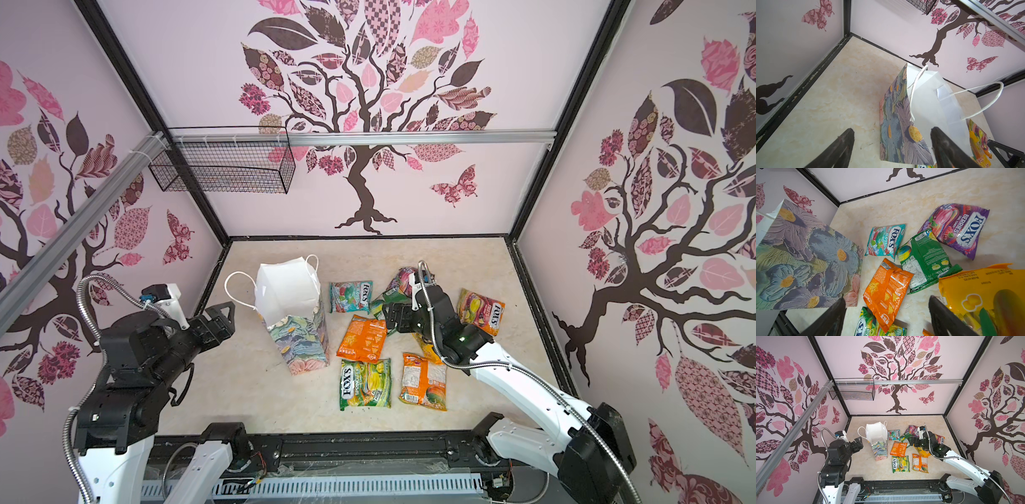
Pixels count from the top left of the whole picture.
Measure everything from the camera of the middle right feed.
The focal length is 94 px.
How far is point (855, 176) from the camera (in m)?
0.538
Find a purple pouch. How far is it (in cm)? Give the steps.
Position in the image: (959, 229)
Edge pixels: (946, 245), (966, 204)
Span in pixels = sqrt((966 - 946)^2 + (245 - 204)^2) = 46 px
Actual span: about 11.8 cm
Distance = focal length * actual span / span in pixels = 94 * 11.8 / 46 = 24.1 cm
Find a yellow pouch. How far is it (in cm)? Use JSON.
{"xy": [981, 287], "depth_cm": 16.8}
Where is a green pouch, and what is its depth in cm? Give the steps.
Position in the image: (923, 261)
Edge pixels: (912, 237), (935, 283)
Span in pixels = sqrt((935 - 912)^2 + (283 - 237)^2) = 51 px
Actual span: about 14.1 cm
Distance = focal length * actual span / span in pixels = 94 * 14.1 / 51 = 26.0 cm
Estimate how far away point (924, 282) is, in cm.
23.4
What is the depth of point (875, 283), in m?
0.308
